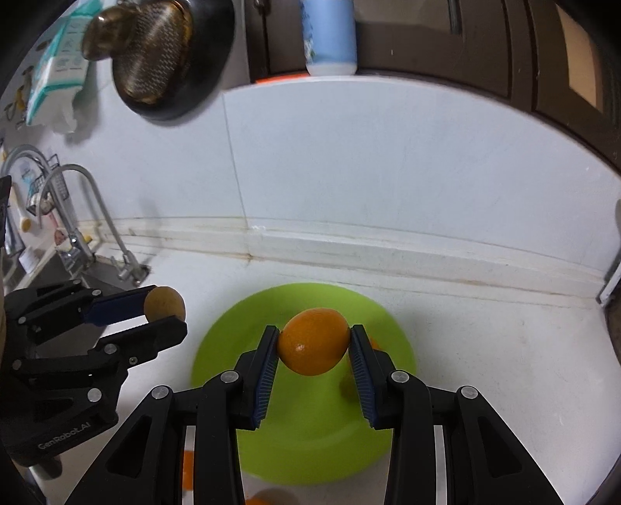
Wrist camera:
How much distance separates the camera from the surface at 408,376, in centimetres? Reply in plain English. In this image, the depth of the surface at 408,376 is roughly 7.5 centimetres.
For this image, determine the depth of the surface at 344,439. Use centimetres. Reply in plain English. The surface at 344,439 is at a depth of 16.0 centimetres.
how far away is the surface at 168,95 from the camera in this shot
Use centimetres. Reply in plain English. The estimated depth of the surface at 168,95 from the camera is 19.0 centimetres.
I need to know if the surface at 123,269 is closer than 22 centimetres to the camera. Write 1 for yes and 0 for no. 0
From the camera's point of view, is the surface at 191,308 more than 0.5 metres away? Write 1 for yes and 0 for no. 0
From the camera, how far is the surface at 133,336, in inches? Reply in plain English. Along the camera's viewing axis, the surface at 133,336 is 3.5 inches out.
